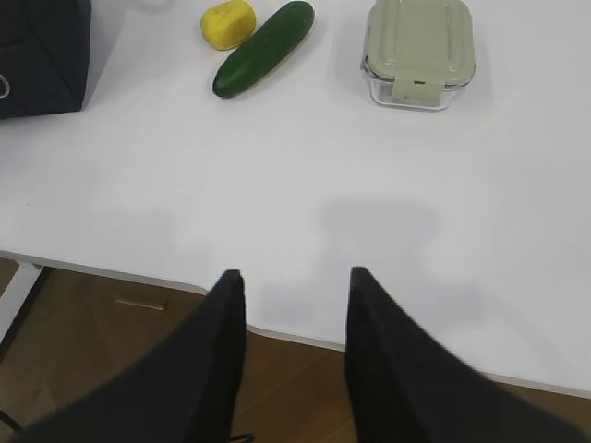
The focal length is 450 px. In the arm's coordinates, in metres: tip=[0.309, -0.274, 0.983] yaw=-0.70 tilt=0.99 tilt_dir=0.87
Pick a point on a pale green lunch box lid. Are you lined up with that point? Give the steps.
Pale green lunch box lid: pixel (419, 39)
Spot straight below the gripper: (290, 419)
Error right in the picture ≈ 0.131 m
Error up in the picture ≈ 0.330 m
Picture right, in the arm's axes = (cos(yaw), sin(yaw)) = (cos(-0.70), sin(-0.70)) = (0.765, -0.644)
Picture up, in the arm's axes = (-sin(yaw), cos(yaw)) = (0.644, 0.765)
Move = error right × picture right + error up × picture up = 0.131 × (0.765, -0.644) + 0.330 × (0.644, 0.765) = (0.313, 0.168) m
Target = tip + move = (0.309, -0.274) + (0.313, 0.168) = (0.622, -0.106) m
Distance to move = √(0.313² + 0.168²) = 0.355 m
Lined up (within 0.02 m)? 0.355 ≥ 0.02, so no
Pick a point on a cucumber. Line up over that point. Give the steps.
Cucumber: pixel (278, 37)
Spot straight below the gripper: (290, 419)
Error right in the picture ≈ -0.008 m
Error up in the picture ≈ 0.371 m
Picture right, in the arm's axes = (cos(yaw), sin(yaw)) = (cos(-0.70), sin(-0.70)) = (0.765, -0.644)
Picture up, in the arm's axes = (-sin(yaw), cos(yaw)) = (0.644, 0.765)
Move = error right × picture right + error up × picture up = -0.008 × (0.765, -0.644) + 0.371 × (0.644, 0.765) = (0.233, 0.289) m
Target = tip + move = (0.309, -0.274) + (0.233, 0.289) = (0.542, 0.015) m
Distance to move = √(0.233² + 0.289²) = 0.371 m
Lined up before the move (within 0.02 m)? 0.371 ≥ 0.02, so no
